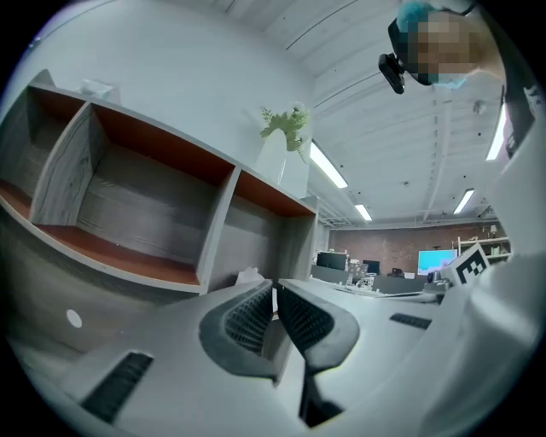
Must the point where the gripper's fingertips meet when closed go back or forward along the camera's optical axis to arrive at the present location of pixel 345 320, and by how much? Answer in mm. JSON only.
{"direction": "back", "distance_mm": 66}

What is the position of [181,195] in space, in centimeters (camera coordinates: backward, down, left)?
(-25.3, -5.5, 20.8)

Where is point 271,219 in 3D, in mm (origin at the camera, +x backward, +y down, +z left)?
(-417, 2, 5)

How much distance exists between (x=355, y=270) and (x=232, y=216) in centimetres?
236.3

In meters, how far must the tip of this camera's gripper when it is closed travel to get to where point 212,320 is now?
0.072

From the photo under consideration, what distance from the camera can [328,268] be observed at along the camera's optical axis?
2.108 meters

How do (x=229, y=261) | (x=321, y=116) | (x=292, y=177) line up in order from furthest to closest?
(x=321, y=116) → (x=292, y=177) → (x=229, y=261)

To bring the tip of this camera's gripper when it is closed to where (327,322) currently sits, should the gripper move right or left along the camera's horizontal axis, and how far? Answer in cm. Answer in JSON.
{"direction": "right", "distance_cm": 1.9}

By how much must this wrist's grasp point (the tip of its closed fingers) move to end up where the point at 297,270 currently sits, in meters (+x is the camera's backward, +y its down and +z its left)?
(-0.240, 0.095, -0.061)

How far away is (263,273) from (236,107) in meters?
0.564

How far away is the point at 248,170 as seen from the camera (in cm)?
22.5

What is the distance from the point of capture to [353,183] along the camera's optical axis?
8.207 ft

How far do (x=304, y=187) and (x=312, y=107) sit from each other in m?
0.680

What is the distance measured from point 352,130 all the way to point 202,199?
2060mm

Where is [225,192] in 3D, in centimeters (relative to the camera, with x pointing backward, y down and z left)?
(-19.9, -4.3, 7.7)

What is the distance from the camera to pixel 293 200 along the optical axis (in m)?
0.298

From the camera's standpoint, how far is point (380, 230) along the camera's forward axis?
3658 mm

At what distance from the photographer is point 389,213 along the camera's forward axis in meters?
3.146

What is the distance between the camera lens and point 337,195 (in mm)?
3045

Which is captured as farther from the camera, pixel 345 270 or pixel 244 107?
pixel 345 270

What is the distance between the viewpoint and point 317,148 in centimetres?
143.7

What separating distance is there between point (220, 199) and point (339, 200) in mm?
3603

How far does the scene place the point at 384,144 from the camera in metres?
1.401

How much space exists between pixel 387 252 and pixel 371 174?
292.6 cm

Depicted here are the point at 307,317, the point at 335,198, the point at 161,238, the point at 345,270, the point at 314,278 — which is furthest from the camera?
the point at 335,198

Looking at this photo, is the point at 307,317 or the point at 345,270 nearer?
the point at 307,317

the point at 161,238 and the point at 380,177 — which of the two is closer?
the point at 161,238
